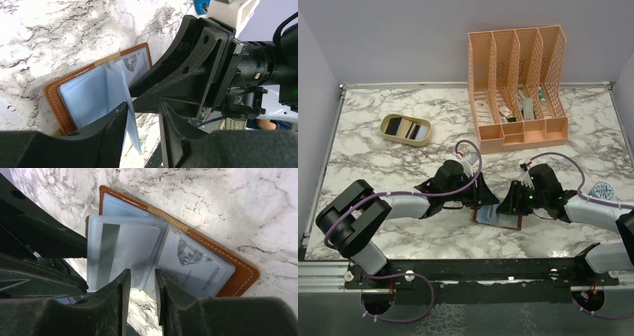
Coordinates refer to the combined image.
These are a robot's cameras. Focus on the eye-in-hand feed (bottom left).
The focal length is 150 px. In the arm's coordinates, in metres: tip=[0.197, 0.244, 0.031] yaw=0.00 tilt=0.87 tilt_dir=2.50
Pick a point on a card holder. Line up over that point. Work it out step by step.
Card holder: pixel (246, 273)
Spot straight below the gripper: (149, 268)
Error right in the picture ≈ 0.081 m
Error up in the picture ≈ 0.023 m (measured in the arm's xy plane; from this camera angle, the point appears below the landing spot)
Picture right, in the arm's axes = (cos(yaw), sin(yaw)) = (cos(0.00), sin(0.00)) = (1.000, 0.000)
Picture up, in the arm's axes = (-sin(yaw), cos(yaw)) = (0.000, 1.000)
Move = error right × picture right + error up × picture up = 0.081 × (1.000, 0.000) + 0.023 × (0.000, 1.000) = (0.081, 0.023) m
New position = tip + move = (0.197, 0.244) + (0.081, 0.023) = (0.278, 0.267) m
Length of the move = √(0.081² + 0.023²) = 0.084 m
Lined up already (within 0.02 m)? 0.084 ≥ 0.02, so no
